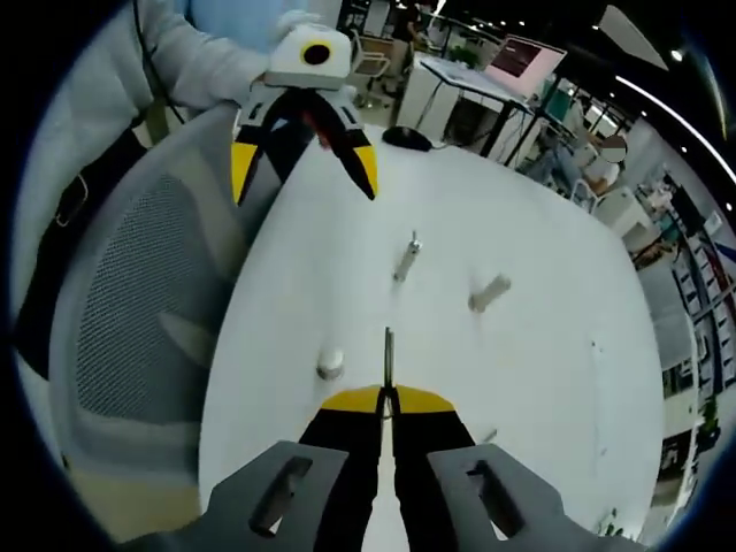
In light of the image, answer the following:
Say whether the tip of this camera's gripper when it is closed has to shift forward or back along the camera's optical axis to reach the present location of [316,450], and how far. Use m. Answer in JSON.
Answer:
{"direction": "back", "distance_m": 0.071}

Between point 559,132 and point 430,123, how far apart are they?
1.556 m

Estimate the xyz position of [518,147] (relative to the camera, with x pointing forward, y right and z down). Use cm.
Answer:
(146.4, 106.8, -102.9)

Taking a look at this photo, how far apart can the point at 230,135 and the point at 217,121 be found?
1.12 inches

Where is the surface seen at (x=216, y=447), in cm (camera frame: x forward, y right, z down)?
(15.6, -16.1, 16.5)

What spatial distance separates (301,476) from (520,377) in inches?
12.06

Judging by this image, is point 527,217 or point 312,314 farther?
point 527,217

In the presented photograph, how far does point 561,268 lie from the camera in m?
0.394

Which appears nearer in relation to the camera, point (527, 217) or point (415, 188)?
point (415, 188)

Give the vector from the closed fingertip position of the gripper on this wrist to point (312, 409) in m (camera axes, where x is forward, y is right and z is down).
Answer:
(0.078, -0.069, 0.062)

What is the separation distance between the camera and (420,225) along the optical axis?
1.149 ft

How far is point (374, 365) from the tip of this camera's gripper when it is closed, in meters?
0.117

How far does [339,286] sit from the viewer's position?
0.901 feet

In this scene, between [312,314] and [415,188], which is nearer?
[312,314]

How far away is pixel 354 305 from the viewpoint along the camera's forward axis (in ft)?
0.877

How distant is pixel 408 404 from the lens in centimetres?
8.9

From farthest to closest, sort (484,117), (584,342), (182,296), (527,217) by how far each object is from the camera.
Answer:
(484,117)
(527,217)
(584,342)
(182,296)

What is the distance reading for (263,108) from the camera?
148mm

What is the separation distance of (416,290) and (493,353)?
128 millimetres

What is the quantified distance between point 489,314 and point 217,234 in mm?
361

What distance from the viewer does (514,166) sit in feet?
5.899

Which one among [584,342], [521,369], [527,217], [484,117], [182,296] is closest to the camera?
[182,296]

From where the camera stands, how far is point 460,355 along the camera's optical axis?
0.263 m

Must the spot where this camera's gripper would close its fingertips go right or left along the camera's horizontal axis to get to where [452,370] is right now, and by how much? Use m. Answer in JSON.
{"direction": "right", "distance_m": 0.077}

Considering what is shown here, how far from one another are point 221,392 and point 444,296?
0.919 ft

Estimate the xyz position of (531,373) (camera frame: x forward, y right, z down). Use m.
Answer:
(0.268, 0.207, 0.126)

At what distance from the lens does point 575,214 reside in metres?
0.554
